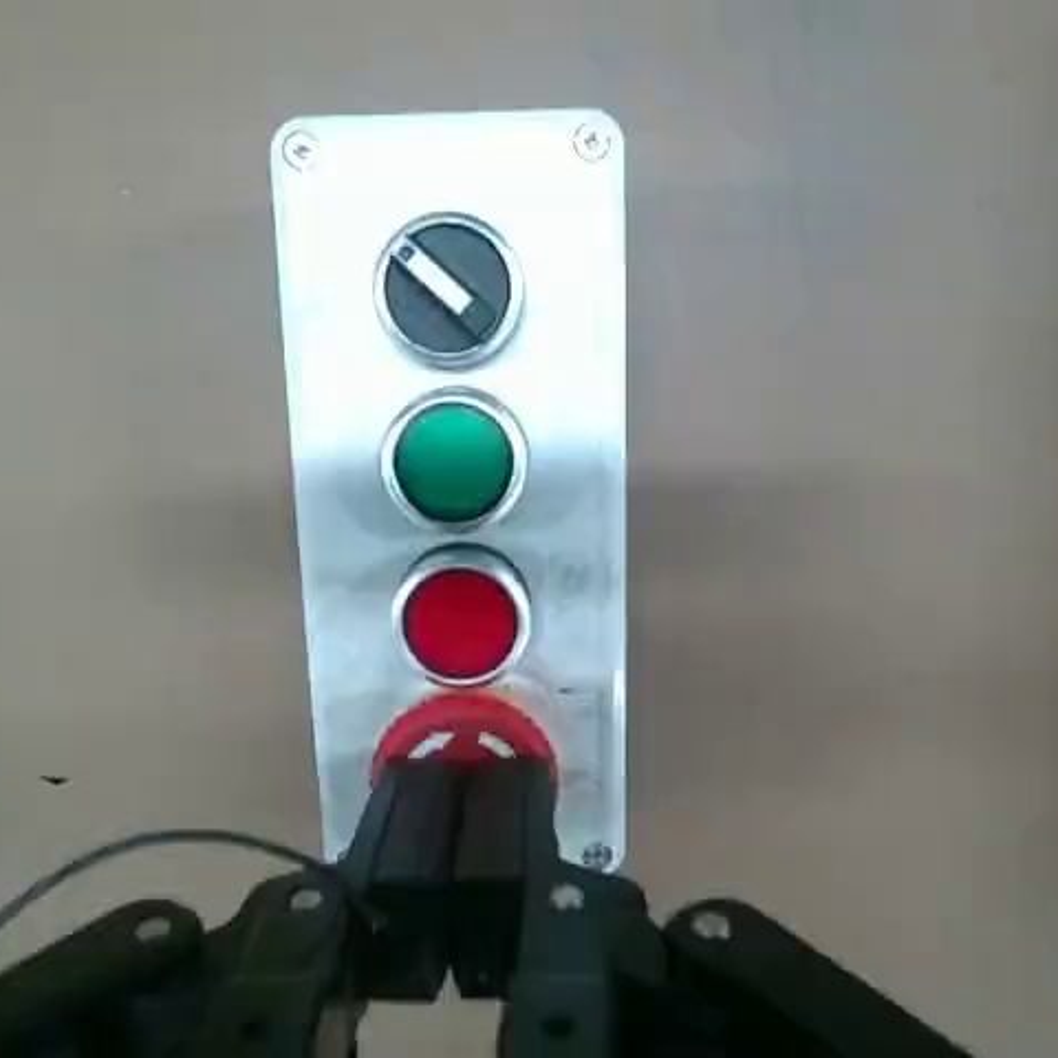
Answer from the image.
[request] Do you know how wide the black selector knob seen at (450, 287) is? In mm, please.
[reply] Something like 26 mm.
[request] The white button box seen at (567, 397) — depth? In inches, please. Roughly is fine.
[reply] The camera is 7 in from the white button box seen at (567, 397).
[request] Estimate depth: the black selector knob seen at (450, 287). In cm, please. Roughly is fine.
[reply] Roughly 16 cm.
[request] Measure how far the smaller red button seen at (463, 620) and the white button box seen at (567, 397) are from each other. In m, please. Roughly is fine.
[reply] Around 0.05 m.
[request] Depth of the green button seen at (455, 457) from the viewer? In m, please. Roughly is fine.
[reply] Roughly 0.17 m.
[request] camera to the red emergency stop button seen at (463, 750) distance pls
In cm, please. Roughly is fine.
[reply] Roughly 17 cm.
